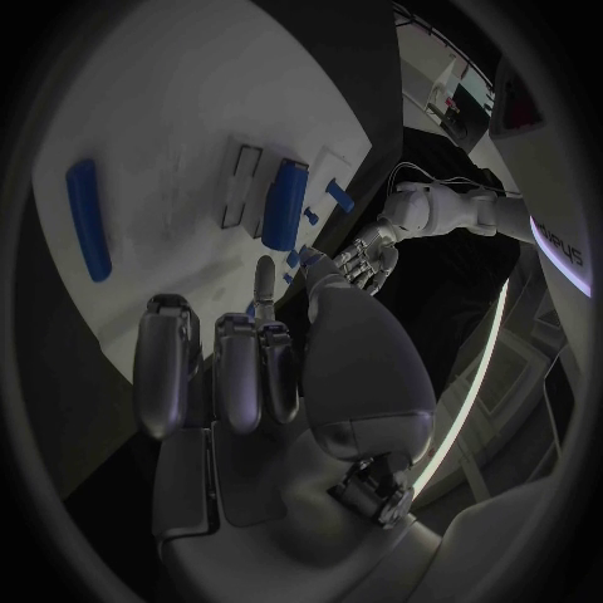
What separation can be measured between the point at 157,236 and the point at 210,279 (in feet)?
0.272

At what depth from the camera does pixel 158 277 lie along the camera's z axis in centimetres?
10.5

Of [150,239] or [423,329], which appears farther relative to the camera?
[423,329]

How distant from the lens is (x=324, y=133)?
5.63 inches

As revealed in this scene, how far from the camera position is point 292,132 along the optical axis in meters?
0.113

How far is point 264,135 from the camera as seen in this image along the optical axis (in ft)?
0.317

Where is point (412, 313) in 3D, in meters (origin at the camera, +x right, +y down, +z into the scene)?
(0.667, 0.057, 0.844)

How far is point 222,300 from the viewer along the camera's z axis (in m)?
0.216

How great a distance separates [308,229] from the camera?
308mm

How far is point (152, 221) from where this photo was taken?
75mm

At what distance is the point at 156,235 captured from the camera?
0.272 feet

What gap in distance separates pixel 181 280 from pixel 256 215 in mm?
85

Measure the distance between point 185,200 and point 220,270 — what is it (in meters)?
0.089

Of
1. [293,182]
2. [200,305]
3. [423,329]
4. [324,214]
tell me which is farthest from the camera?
[423,329]

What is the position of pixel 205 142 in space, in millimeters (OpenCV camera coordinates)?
(-51, -71, 71)

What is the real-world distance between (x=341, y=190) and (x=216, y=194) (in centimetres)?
17.0

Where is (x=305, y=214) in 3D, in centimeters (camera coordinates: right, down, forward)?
(1.2, -9.6, 22.2)

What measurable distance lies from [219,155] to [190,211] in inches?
1.40

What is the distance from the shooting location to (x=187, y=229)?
10.3 cm

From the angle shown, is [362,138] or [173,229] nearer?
[173,229]

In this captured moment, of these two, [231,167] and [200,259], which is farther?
[200,259]

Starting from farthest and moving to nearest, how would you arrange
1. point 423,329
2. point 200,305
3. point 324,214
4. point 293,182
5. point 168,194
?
point 423,329 → point 324,214 → point 200,305 → point 293,182 → point 168,194

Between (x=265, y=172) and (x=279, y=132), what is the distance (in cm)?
2.9
